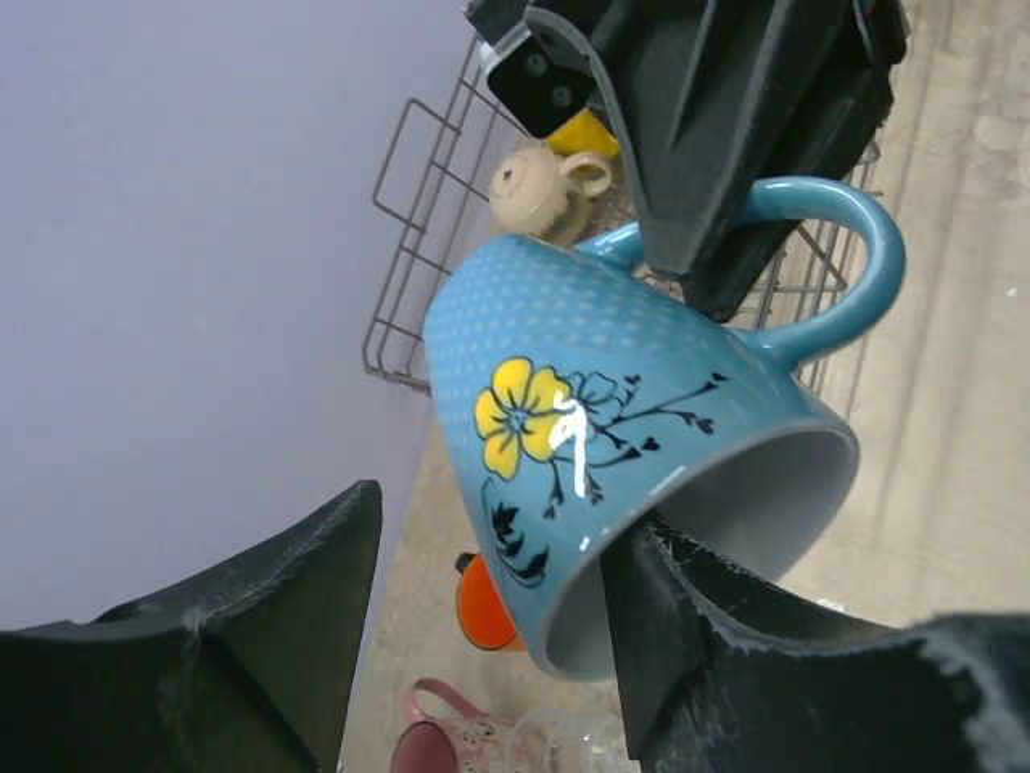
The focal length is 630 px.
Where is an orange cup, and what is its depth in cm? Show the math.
Location: (485, 620)
Endpoints: (457, 562), (499, 651)
Apparent size = √((499 − 457)² + (651 − 562)²) = 98 px
Physical size ≈ 9.4 cm
Depth = focal length × physical size ÷ apparent size = 630 × 9.4 ÷ 98 = 60.4 cm
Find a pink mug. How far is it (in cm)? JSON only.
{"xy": [470, 741], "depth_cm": 50.2}
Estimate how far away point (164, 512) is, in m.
0.62
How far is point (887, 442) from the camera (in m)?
0.45
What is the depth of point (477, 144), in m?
0.84
